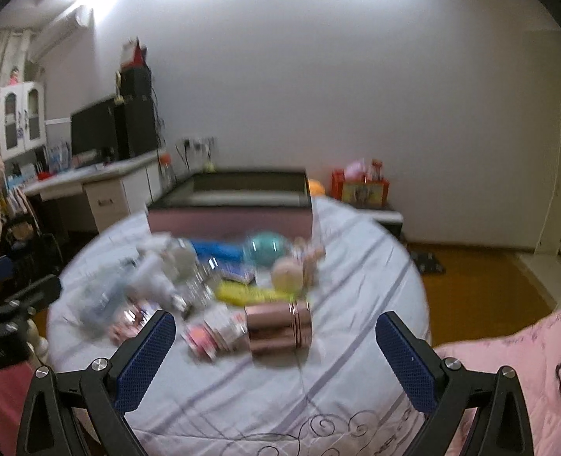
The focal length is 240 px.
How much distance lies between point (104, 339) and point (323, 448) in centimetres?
22.0

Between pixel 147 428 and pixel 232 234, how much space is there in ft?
0.962

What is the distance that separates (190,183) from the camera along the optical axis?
0.537 metres

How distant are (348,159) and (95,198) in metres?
1.503

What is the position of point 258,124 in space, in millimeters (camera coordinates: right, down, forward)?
(-127, -630, 1361)

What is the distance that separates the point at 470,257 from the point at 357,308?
204.0 cm

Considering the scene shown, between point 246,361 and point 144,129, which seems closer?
point 246,361

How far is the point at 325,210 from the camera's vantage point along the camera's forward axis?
463mm

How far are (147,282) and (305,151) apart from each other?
134.9 centimetres

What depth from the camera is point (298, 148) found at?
141.8 cm

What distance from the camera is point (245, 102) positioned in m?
1.301

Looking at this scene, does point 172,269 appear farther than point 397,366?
Yes

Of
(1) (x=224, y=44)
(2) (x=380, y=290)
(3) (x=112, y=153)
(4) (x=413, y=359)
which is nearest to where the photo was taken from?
(4) (x=413, y=359)

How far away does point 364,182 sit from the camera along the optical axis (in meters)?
1.275

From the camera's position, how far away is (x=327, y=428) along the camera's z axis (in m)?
0.121

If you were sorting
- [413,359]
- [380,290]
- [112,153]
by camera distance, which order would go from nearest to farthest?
1. [413,359]
2. [380,290]
3. [112,153]

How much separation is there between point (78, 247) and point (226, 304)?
230.9cm

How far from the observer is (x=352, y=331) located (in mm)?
200

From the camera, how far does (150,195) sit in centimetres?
127.1

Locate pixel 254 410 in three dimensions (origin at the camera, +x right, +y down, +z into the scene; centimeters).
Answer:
(-1.7, 12.7, 13.3)

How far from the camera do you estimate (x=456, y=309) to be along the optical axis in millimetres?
1058

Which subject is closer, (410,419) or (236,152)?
(410,419)

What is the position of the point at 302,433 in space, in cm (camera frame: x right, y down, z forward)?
(1.6, 13.8, 11.8)
